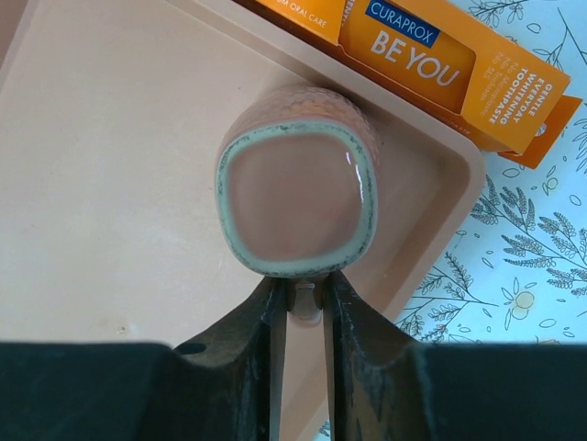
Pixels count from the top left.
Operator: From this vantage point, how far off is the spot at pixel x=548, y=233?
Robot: about 21.2 cm
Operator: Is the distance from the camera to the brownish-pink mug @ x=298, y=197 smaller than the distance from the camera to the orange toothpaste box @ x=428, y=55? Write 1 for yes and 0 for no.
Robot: 1
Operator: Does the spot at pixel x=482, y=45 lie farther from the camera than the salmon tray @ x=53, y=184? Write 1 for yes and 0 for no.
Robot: 0
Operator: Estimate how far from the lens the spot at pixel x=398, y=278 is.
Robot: about 18.9 cm
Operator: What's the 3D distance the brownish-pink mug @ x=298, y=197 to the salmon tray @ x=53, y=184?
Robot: about 15.4 cm
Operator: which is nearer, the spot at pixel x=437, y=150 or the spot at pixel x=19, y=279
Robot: the spot at pixel x=437, y=150
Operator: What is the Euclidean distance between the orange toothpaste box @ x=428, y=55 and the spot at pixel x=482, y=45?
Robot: about 2.2 cm
